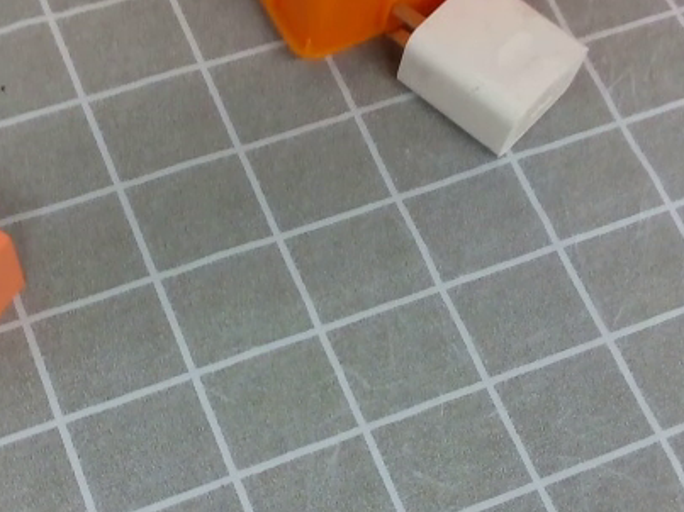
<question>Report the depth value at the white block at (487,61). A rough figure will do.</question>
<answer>Approximately 41 centimeters.</answer>
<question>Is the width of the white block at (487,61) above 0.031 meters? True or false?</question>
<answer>True.</answer>
